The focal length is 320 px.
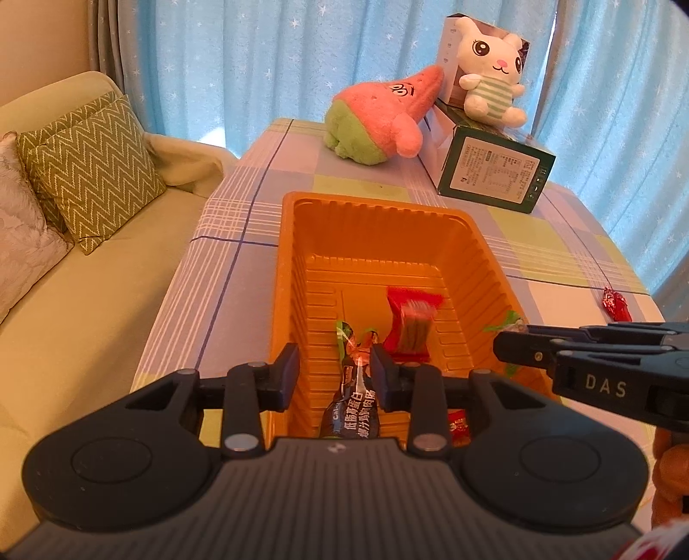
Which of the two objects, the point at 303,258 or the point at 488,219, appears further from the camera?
the point at 488,219

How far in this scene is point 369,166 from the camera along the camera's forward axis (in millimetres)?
538

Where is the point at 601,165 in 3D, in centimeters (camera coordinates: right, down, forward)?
(76.3, -30.9, 65.3)

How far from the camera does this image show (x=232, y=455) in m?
0.06

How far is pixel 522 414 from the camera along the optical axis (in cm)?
6.3

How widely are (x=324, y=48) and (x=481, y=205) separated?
57.2 centimetres

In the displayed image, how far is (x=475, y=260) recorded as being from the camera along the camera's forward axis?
1.046ft

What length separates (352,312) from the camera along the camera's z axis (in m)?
0.31

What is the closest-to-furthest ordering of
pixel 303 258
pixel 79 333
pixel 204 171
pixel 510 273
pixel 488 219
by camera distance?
pixel 303 258
pixel 510 273
pixel 488 219
pixel 79 333
pixel 204 171

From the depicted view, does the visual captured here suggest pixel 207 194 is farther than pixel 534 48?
Yes

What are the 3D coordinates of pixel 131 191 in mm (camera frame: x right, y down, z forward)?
(-627, -250, 821)

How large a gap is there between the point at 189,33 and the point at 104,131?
43.4cm

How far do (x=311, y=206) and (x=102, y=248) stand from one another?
2.557ft

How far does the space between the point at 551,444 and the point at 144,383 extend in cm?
27.4

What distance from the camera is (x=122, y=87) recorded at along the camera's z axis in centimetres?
90.0

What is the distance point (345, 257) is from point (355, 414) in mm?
187

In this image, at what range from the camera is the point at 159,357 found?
242mm

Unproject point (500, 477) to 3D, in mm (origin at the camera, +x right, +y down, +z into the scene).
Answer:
(31, 38, 45)

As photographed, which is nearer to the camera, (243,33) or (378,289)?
(378,289)

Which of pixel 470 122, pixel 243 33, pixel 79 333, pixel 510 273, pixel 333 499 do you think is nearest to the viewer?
pixel 333 499

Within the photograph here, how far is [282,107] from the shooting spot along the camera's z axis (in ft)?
2.82

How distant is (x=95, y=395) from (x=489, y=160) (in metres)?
0.90

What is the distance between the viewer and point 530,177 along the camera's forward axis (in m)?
0.47
